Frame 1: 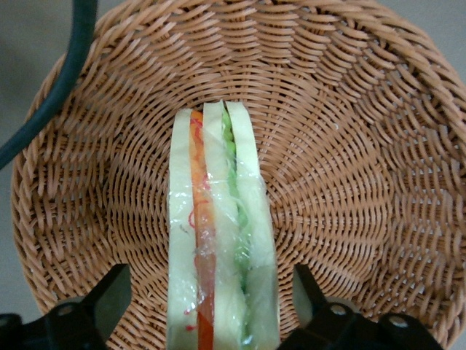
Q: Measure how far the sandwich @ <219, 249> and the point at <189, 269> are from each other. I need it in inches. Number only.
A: 0.6
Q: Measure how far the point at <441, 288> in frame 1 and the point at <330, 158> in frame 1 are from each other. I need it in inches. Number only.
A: 4.1
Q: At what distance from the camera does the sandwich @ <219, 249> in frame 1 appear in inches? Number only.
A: 5.0
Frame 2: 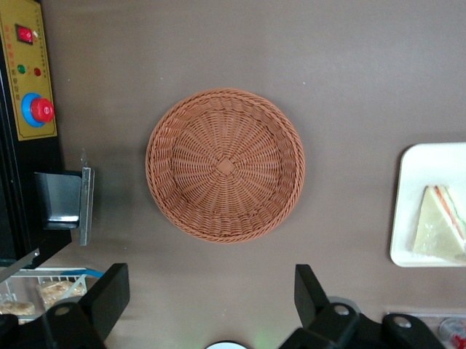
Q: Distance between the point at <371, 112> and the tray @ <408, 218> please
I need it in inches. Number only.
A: 9.3
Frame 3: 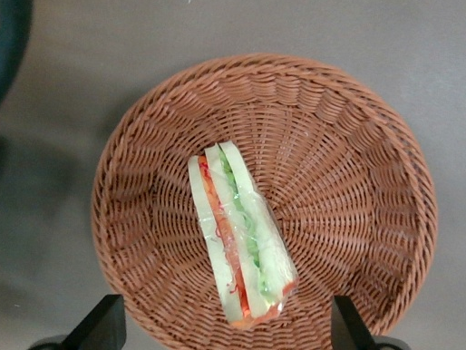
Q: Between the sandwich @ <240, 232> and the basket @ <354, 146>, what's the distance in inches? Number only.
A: 5.2
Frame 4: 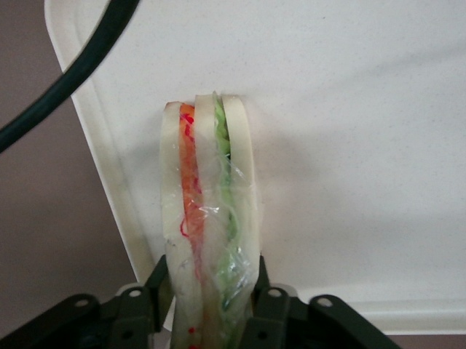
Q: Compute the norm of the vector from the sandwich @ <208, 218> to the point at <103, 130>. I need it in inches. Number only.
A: 4.4
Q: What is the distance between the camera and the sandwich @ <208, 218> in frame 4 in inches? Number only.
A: 5.1
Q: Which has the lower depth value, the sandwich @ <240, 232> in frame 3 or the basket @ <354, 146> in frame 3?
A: sandwich
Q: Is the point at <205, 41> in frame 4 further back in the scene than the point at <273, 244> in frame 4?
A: no
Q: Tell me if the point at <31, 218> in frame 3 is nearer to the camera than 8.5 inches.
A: no
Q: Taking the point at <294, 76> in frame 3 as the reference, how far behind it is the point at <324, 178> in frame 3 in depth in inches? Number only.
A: 1.9
